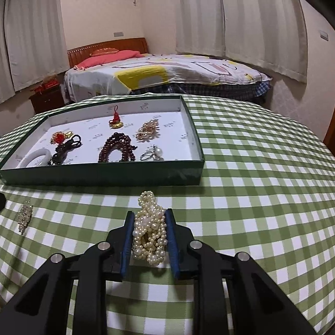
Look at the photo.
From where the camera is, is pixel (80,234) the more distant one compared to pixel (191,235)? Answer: yes
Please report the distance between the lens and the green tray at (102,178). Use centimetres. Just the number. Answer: 15.9
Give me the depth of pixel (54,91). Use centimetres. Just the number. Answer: 151.4
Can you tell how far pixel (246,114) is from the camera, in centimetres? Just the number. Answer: 33.6
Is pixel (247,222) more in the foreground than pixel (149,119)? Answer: yes
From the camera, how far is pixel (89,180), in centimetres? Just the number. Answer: 16.2
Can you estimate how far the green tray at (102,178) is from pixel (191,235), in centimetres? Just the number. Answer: 11.6
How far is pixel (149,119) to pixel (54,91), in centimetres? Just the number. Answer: 210.1
